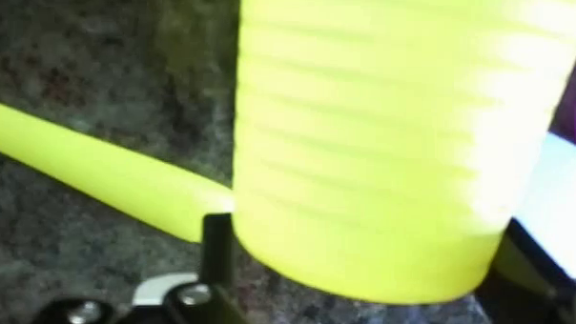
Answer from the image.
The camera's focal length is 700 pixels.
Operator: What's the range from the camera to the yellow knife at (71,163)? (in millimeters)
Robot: 191 millimeters
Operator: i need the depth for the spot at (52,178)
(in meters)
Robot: 0.196 meters
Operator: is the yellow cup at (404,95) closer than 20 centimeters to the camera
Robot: Yes
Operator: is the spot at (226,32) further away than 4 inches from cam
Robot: Yes
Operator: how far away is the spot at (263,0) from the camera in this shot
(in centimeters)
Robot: 13.4 centimeters
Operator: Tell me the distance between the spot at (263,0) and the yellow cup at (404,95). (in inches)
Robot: 1.3 inches
